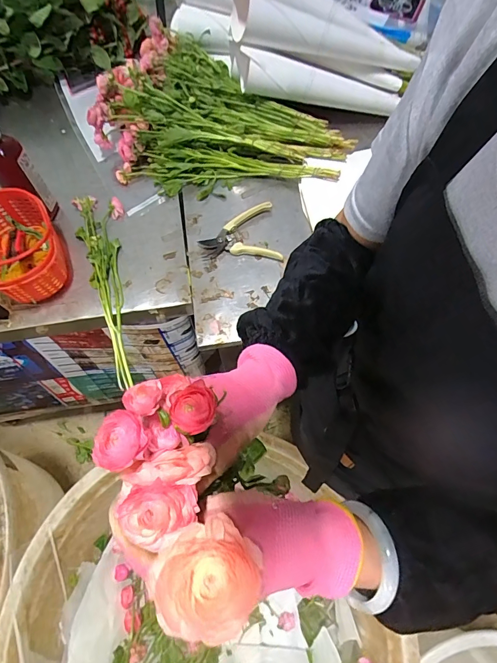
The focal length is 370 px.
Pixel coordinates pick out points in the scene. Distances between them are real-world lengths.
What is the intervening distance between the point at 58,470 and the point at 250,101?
4.358ft

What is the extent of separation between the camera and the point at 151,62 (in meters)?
0.874

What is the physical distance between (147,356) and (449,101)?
82.1 centimetres

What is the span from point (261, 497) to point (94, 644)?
2.904 ft

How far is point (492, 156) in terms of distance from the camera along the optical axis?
210 mm

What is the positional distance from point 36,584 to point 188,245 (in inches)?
28.71

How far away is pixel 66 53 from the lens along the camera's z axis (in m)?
1.052

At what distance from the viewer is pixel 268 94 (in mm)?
820

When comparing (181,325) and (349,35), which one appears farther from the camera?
(349,35)

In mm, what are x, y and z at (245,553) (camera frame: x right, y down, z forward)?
(-1, 113, 190)

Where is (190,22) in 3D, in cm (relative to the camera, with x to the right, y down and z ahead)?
(-14.1, -75.2, 90.8)

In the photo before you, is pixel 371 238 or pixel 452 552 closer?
pixel 452 552

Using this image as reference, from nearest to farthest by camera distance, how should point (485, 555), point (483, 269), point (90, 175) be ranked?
1. point (483, 269)
2. point (485, 555)
3. point (90, 175)

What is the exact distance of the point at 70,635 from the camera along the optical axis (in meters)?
0.783

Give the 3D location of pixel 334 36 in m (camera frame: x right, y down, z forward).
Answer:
(0.206, -0.710, 0.898)

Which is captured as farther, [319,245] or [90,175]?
[90,175]

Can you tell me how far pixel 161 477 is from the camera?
0.202 m

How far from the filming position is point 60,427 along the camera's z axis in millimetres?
1401

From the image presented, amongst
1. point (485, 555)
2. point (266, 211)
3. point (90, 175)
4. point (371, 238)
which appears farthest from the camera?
point (90, 175)

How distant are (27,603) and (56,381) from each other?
543mm

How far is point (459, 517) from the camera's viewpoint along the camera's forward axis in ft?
0.937

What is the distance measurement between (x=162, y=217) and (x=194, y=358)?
40.4 cm

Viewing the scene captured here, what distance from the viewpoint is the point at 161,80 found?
85.8cm
